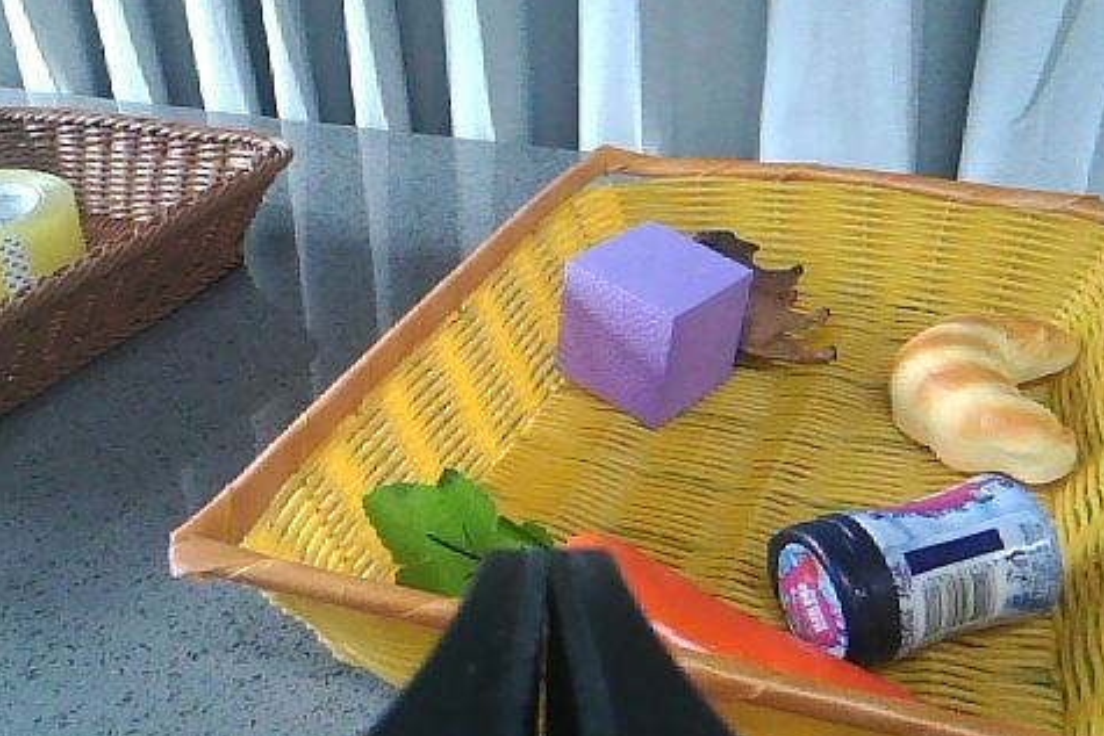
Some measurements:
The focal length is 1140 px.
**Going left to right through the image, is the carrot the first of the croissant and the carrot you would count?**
Yes

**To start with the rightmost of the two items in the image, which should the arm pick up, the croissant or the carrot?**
The croissant

